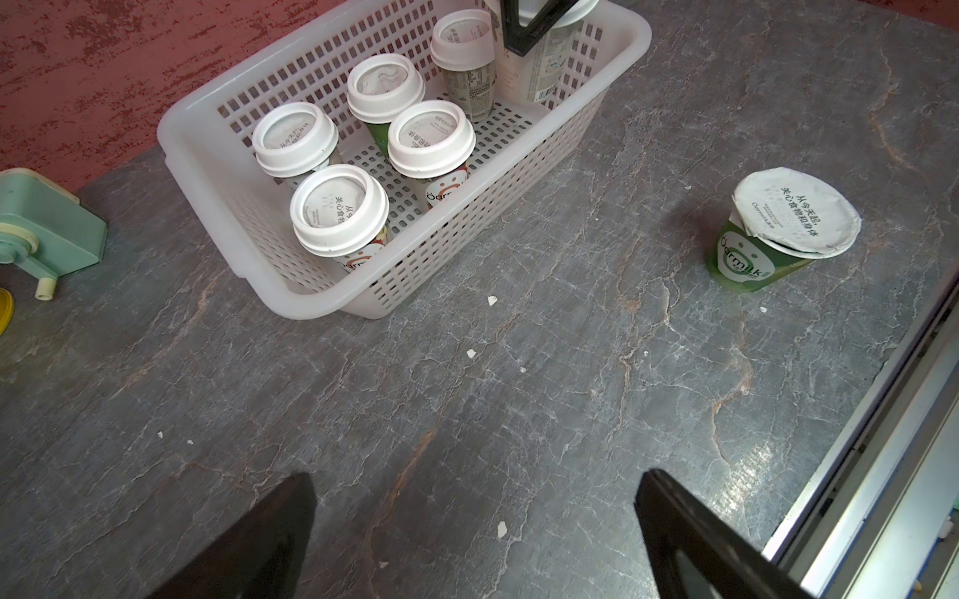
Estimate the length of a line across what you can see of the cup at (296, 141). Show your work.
Physical size ≈ 6.8 cm
Endpoints: (259, 163), (332, 121)
Size in pixels = √((332 − 259)² + (163 − 121)²) = 84 px
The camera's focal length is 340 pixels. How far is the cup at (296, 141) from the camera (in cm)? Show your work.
Distance = focal length × physical size ÷ size in pixels = 340 × 6.8 ÷ 84 = 27.5 cm
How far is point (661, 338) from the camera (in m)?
0.27
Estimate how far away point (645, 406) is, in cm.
24.5
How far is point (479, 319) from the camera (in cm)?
28.9
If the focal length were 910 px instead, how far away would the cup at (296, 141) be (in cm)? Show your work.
Distance = focal length × physical size ÷ size in pixels = 910 × 6.8 ÷ 84 = 73.7 cm
